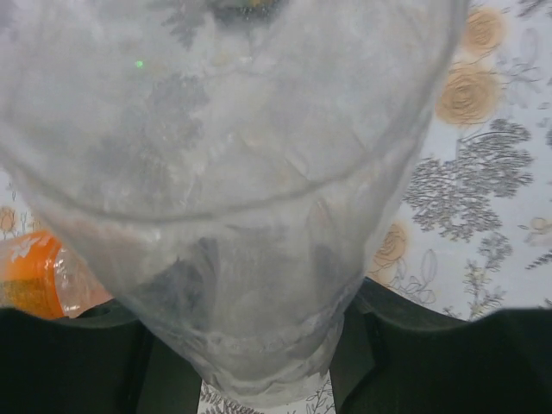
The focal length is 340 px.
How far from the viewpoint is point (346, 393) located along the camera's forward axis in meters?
0.094

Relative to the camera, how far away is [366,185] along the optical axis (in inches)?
8.50

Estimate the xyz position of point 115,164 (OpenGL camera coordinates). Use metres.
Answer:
(-0.114, 0.034, -0.249)

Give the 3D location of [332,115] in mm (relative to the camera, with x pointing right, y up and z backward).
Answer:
(42, 63, -223)

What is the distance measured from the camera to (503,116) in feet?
0.679

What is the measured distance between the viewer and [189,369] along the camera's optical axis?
0.353ft

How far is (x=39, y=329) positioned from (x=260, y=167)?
7.45 inches

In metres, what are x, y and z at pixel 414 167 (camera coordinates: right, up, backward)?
(0.093, 0.027, -0.216)

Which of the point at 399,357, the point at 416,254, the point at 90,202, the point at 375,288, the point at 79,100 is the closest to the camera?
the point at 399,357

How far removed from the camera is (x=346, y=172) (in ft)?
0.707

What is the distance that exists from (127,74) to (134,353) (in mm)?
245

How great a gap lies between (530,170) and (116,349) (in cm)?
23.9

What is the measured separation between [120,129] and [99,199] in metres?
0.055

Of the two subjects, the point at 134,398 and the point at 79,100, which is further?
the point at 79,100

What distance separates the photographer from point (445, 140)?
0.212 meters

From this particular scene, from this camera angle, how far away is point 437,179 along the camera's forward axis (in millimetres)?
211

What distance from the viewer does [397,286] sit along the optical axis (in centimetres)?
21.2

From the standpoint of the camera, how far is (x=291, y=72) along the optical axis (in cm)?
23.1

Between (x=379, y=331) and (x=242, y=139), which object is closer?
(x=379, y=331)

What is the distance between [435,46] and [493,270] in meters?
0.147

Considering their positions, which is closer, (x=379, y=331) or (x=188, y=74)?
(x=379, y=331)

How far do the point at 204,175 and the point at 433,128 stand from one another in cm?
15.2

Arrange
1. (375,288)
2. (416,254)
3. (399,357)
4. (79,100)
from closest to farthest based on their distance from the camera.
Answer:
(399,357) < (375,288) < (416,254) < (79,100)
